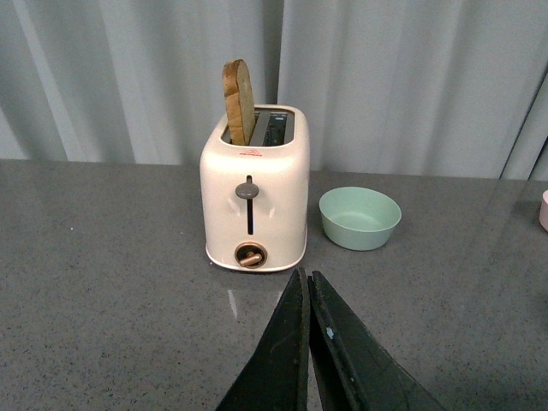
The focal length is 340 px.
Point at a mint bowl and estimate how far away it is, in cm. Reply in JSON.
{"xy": [360, 217], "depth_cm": 55.8}
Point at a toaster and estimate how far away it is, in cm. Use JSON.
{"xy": [253, 184], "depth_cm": 35.3}
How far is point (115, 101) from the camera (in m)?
0.66
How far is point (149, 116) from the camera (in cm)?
64.8
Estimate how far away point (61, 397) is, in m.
0.31
